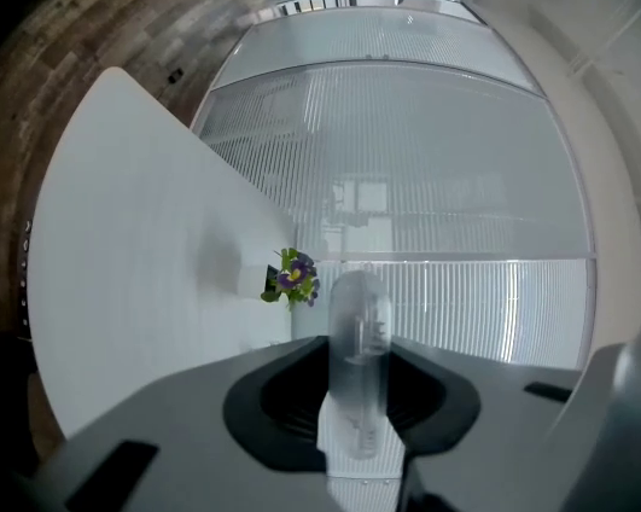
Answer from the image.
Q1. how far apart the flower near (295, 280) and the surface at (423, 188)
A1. 556 mm.

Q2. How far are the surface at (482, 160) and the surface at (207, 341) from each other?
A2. 1016 mm.

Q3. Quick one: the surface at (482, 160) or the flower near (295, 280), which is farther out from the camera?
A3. The surface at (482, 160).

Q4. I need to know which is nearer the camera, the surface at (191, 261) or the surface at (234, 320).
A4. The surface at (191, 261).

